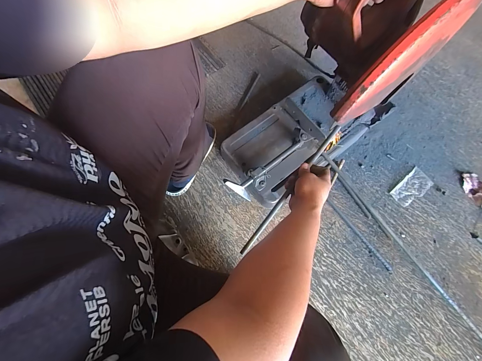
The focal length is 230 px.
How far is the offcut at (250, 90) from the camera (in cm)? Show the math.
Edge pixels: (258, 72), (239, 109)
Physical span ≈ 15.7 cm
Span in the image = √((258 − 239)² + (109 − 72)²) = 42 px
Depth = focal length × physical span / span in the image = 230 × 15.7 / 42 = 86.0 cm
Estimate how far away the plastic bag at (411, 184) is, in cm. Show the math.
Edge pixels: (397, 202), (425, 174)
Physical span ≈ 13.2 cm
Span in the image = √((425 − 397)² + (202 − 174)²) = 40 px
Depth = focal length × physical span / span in the image = 230 × 13.2 / 40 = 75.9 cm
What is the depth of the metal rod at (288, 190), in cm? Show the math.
Edge pixels: (338, 125), (240, 254)
Physical span ≈ 33.8 cm
Span in the image = √((338 − 240)² + (254 − 125)²) = 162 px
Depth = focal length × physical span / span in the image = 230 × 33.8 / 162 = 48.0 cm
